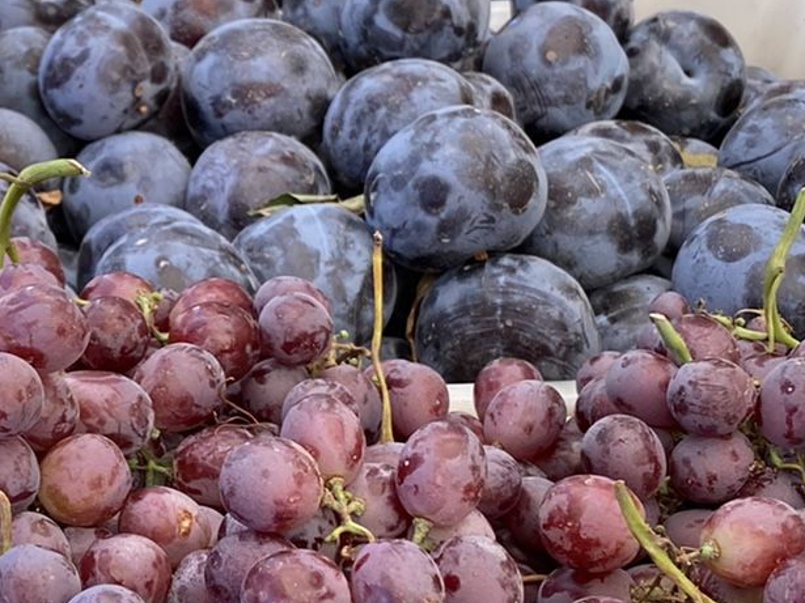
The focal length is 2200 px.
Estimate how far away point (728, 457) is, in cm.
55.6
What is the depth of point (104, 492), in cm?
53.5
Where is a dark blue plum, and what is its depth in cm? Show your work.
Position in the image: (503, 318)
Edges: (415, 321), (594, 315)
Apparent size = sqrt((594 - 415)^2 + (321 - 315)^2) = 179 px
Real size ≈ 5.2 cm
Depth = focal length * real size / apparent size = 2200 * 5.2 / 179 = 63.9 cm
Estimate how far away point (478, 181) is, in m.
0.63
